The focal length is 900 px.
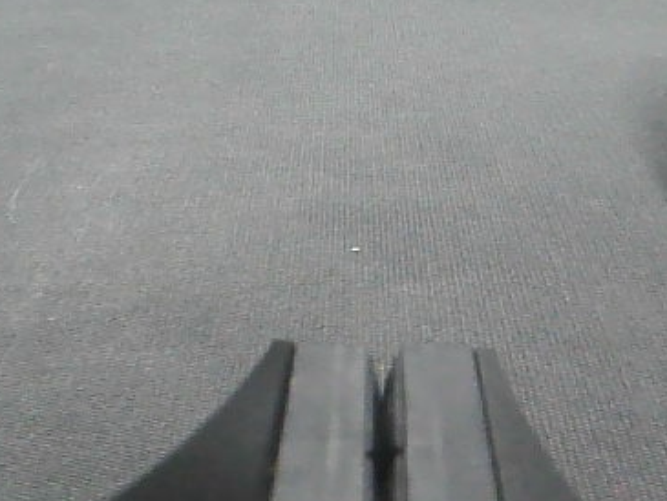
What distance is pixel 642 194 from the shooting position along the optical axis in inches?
15.75

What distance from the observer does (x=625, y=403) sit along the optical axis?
0.290 m

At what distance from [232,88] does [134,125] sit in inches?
2.61

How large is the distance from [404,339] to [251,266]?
7.7 cm

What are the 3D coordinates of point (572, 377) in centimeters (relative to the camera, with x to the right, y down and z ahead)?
(8.0, 4.2, 30.0)

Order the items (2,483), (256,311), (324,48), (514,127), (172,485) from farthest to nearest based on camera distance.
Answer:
(324,48) → (514,127) → (256,311) → (2,483) → (172,485)

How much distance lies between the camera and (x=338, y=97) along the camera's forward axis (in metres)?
0.502

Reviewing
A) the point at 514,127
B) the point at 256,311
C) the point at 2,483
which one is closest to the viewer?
the point at 2,483

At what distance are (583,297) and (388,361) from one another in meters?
0.083

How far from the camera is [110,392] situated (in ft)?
0.992

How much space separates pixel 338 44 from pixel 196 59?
0.091 metres

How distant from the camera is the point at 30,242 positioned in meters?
0.384

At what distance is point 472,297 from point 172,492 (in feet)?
0.871

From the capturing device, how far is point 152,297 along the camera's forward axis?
34.6 cm

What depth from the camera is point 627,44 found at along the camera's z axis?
1.813ft

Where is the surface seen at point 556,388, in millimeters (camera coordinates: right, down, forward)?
(73, 45, 295)

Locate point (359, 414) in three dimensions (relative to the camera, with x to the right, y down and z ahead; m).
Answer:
(0.003, 0.018, 0.101)

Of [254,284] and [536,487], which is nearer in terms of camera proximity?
[536,487]

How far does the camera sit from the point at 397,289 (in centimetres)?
34.7

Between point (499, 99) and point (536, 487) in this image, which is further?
point (499, 99)

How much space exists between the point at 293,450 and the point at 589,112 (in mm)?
417

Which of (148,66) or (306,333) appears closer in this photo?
(306,333)

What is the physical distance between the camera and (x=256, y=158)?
44.2 centimetres
